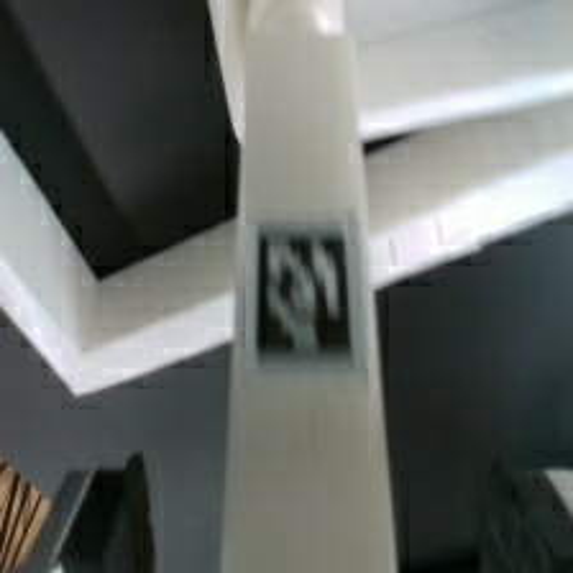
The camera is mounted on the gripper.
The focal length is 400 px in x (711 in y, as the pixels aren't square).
Between the spot at pixel (438,292) and the spot at pixel (471,152), how far is it? (Unit: inches) Reply in plain English.
approx 3.1 inches
So is the spot at pixel (310,257) further from the camera than 8.5 inches, would you say?
no
Depth to the spot at pixel (479,251), please. (Unit: inches) Reply in plain English.
Looks like 8.9 inches.
What distance is the spot at pixel (95,147) from the camera at? (Unit: inches) Reply in plain English.
Somewhere near 7.7 inches.
camera to the spot at pixel (287,420) distance pls
(Unit: inches) Reply in plain English.
3.2 inches or so.
Give me the depth of the spot at pixel (471,152). (Unit: inches) Reply in plain English.
6.8 inches or so.
